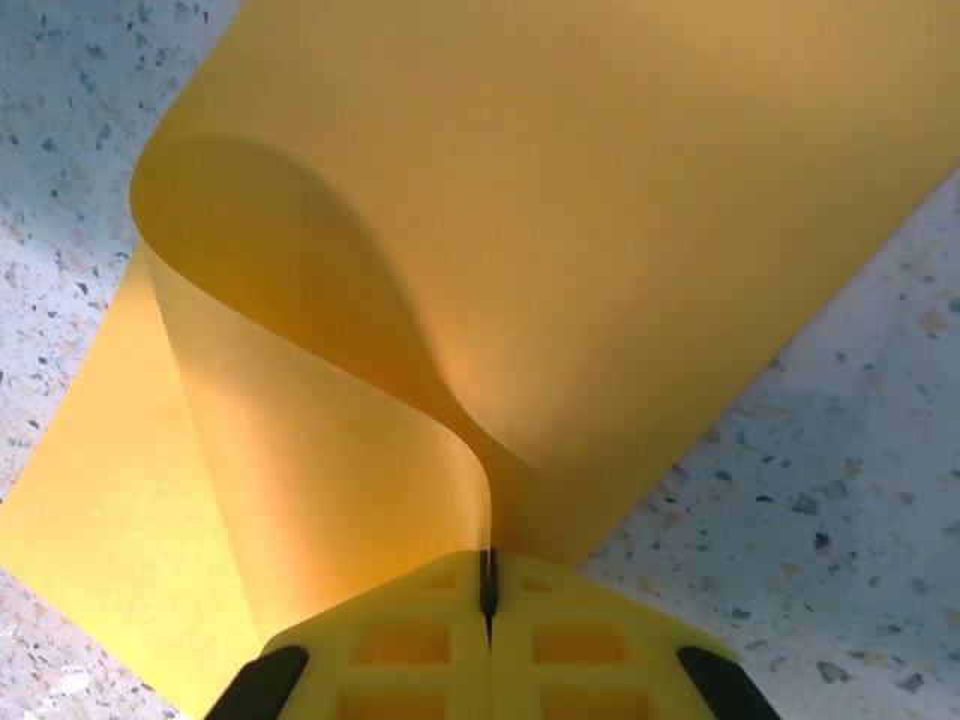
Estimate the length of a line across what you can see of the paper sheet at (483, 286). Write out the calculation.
Actual span ~ 9.6 cm
Endpoints: (222, 39), (669, 463)
Span in pixels = sqrt((669 - 222)**2 + (463 - 39)**2) = 616 px
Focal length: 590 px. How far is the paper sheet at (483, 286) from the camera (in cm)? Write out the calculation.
Depth = focal length * actual span / span in pixels = 590 * 9.6 / 616 = 9.2 cm
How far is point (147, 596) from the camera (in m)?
0.127
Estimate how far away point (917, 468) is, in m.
0.076
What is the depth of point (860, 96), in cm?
6.9
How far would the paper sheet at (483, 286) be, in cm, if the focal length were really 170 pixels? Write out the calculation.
Depth = focal length * actual span / span in pixels = 170 * 9.6 / 616 = 2.6 cm
